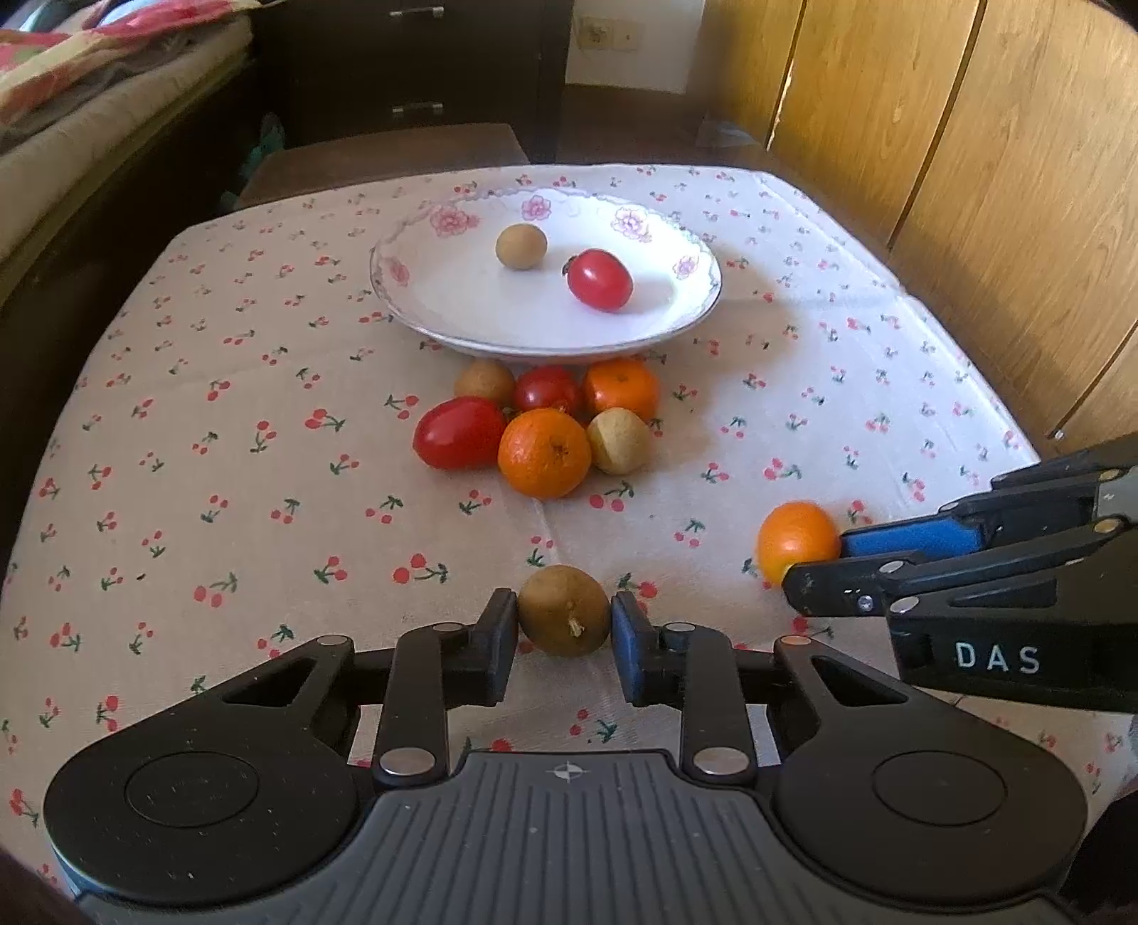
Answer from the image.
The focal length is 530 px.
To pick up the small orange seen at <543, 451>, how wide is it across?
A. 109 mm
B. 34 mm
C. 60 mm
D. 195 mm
B
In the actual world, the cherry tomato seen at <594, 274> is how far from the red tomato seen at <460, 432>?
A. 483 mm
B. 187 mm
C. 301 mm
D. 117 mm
D
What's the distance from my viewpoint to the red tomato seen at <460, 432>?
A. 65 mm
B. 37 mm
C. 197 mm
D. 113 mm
C
